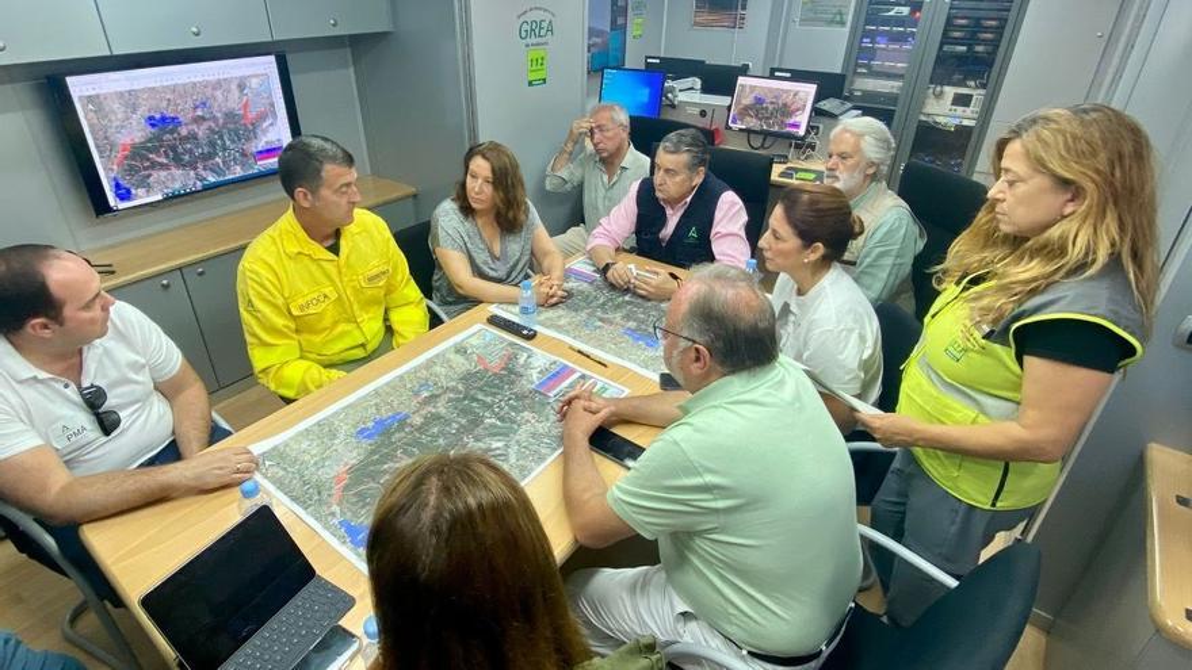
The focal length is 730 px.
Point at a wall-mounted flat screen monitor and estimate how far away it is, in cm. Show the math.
Location: (176, 127)
Opposite edges: (68, 141), (293, 108)
Apparent size = √((293 − 68)² + (141 − 108)²) = 227 px
True size ≈ 94.3 cm
Distance from the camera = focal length × true size ÷ apparent size = 730 × 94.3 ÷ 227 = 303.3 cm
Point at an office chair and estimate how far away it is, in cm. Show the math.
Location: (886, 402)
Opposite edges: (862, 505), (900, 307)
Apparent size = √((900 − 862)² + (505 − 307)²) = 202 px
True size ≈ 56.3 cm
Distance from the camera = focal length × true size ÷ apparent size = 730 × 56.3 ÷ 202 = 203.5 cm
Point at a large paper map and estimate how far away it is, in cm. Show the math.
Location: (419, 422)
Opposite edges: (270, 490), (622, 387)
Apparent size = √((622 − 270)² + (490 − 387)²) = 367 px
True size ≈ 89.8 cm
Distance from the camera = focal length × true size ÷ apparent size = 730 × 89.8 ÷ 367 = 178.6 cm
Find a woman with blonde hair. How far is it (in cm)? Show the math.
Location: (1020, 340)
Opposite edges: (894, 620), (1118, 113)
Apparent size = √((1118 − 894)² + (620 − 113)²) = 554 px
True size ≈ 115.8 cm
Distance from the camera = focal length × true size ÷ apparent size = 730 × 115.8 ÷ 554 = 152.6 cm
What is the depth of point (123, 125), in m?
2.861
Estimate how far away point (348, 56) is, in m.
3.638
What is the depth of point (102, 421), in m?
1.781
